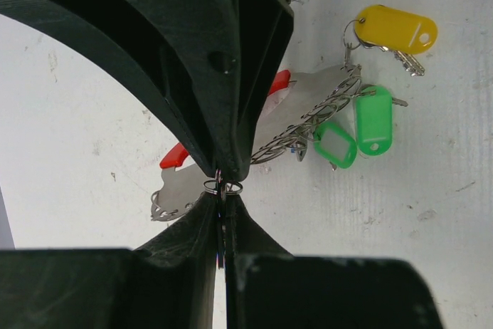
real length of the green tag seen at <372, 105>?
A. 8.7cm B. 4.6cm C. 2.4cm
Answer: B
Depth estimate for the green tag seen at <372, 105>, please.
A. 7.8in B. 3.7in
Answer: A
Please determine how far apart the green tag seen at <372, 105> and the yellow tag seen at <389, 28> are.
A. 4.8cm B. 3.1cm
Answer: A
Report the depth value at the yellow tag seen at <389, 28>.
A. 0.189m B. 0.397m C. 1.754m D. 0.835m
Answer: A
